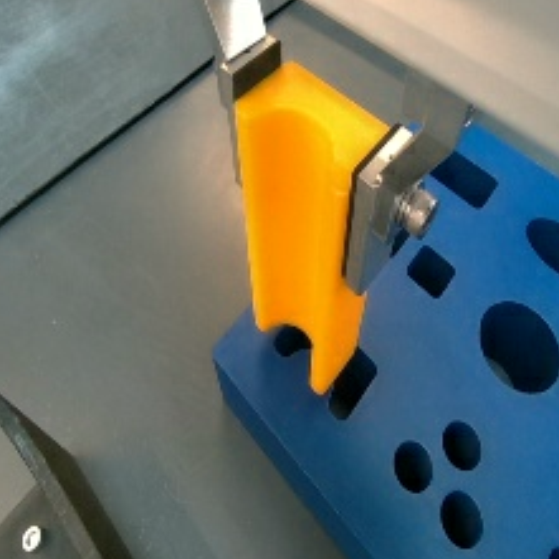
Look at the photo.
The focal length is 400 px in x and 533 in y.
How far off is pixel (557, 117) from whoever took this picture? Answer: 6 cm or so.
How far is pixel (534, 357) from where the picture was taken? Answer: It's 23 cm away.
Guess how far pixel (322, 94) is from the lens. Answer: Roughly 13 cm from the viewpoint.
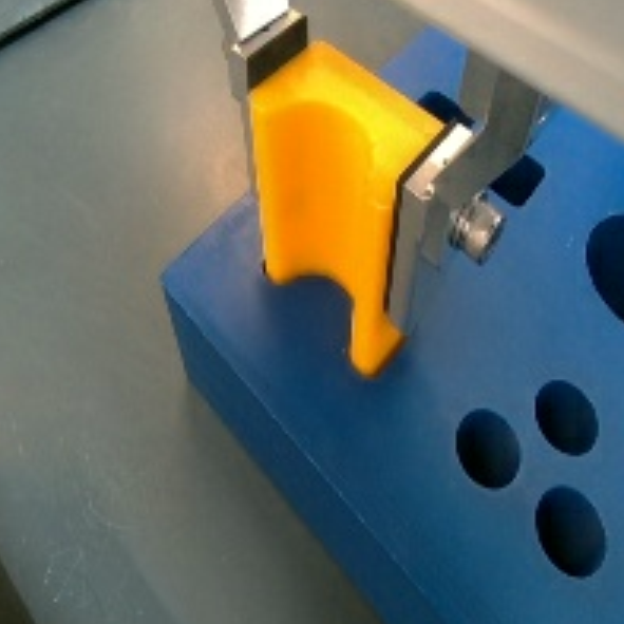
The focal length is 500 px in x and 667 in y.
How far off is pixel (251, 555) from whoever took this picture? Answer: 17 cm or so.
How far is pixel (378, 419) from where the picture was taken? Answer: It's 14 cm away.
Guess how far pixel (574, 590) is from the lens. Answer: Roughly 12 cm from the viewpoint.
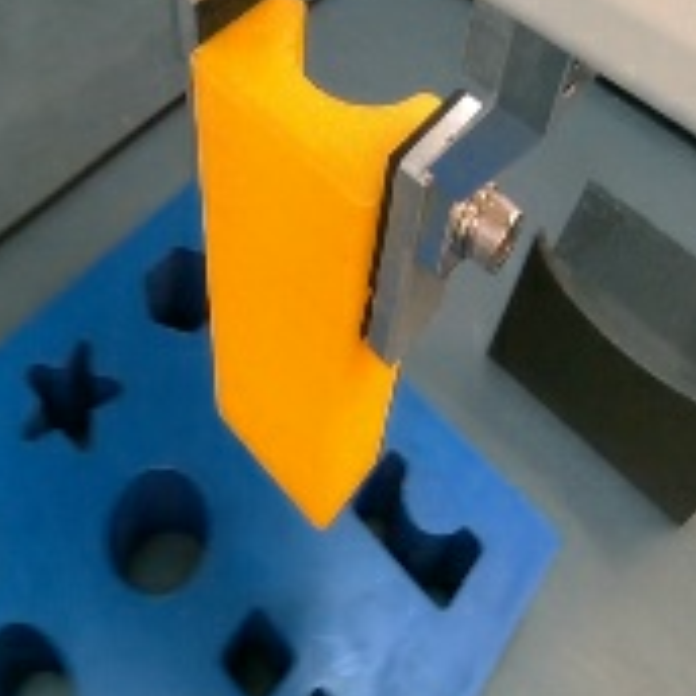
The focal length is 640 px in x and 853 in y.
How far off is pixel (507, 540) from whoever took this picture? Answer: 27 cm or so.
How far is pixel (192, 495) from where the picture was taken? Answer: It's 27 cm away.
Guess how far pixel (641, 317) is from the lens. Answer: Roughly 40 cm from the viewpoint.
